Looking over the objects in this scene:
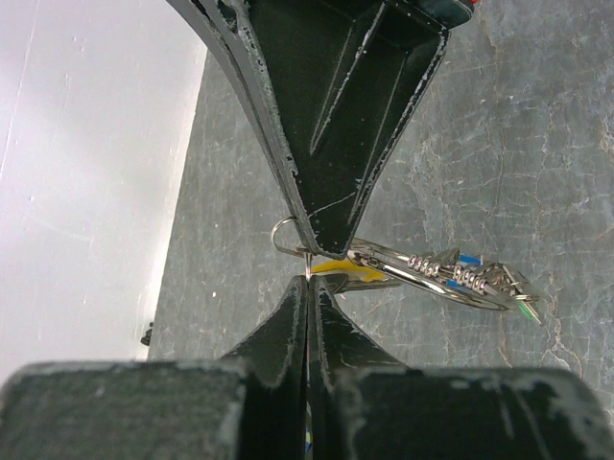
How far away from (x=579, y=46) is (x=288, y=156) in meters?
0.31

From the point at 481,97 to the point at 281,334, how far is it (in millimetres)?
342

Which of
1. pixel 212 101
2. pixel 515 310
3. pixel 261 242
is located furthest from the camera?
pixel 212 101

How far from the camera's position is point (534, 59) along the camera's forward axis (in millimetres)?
333

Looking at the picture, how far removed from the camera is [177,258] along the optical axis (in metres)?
0.66

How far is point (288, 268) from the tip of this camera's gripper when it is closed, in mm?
341

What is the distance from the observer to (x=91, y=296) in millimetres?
637

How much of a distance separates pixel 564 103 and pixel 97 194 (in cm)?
60.3

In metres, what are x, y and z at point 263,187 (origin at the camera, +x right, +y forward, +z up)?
(-0.057, 0.542, 0.055)

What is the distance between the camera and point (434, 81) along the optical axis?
0.39m

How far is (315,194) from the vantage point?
134 mm

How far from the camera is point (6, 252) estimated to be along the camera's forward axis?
0.55 metres

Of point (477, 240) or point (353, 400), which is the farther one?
point (477, 240)

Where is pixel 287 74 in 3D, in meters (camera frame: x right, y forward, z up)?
(-0.006, 0.124, 0.047)

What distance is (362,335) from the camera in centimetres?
8.9

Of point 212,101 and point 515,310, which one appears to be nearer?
point 515,310

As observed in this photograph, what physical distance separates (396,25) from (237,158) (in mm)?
481

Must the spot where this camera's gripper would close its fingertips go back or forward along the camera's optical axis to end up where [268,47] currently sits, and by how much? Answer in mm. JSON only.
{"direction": "back", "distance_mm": 29}

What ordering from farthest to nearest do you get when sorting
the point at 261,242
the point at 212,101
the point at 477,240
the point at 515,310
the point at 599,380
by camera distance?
the point at 212,101
the point at 261,242
the point at 477,240
the point at 515,310
the point at 599,380

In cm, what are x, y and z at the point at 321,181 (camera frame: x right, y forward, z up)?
(0.5, 13.4, 1.6)

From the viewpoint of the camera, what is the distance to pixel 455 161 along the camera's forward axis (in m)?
0.37

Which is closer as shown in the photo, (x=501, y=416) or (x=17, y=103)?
(x=501, y=416)

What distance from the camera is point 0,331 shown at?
55.7cm

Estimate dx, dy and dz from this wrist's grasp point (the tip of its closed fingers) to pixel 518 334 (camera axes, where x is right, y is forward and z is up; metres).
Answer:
(0.160, 0.162, -0.061)

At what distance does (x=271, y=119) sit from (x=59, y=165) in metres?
0.58

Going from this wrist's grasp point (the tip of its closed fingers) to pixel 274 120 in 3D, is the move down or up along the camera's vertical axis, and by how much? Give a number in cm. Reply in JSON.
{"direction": "up", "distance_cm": 5.2}

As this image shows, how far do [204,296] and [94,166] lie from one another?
0.26 metres
